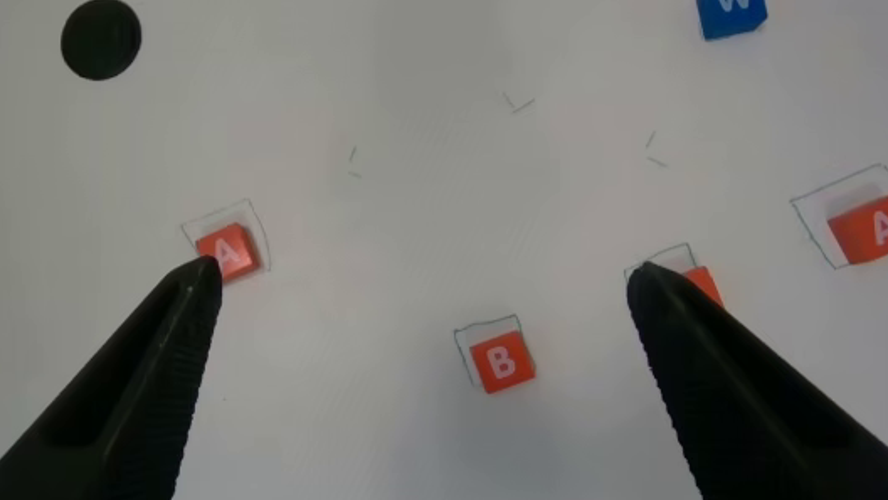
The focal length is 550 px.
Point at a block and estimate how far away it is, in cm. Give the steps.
Location: (872, 229)
Opposite edges: (863, 204), (884, 255)
Size in pixels = √((884 - 863)² + (255 - 204)²) = 55 px
Actual size ≈ 3.1 cm
Distance = focal length · actual size / size in pixels = 550 · 3.1 / 55 = 31.0 cm
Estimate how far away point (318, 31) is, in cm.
35.6
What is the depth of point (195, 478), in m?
0.342
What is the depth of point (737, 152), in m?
0.326
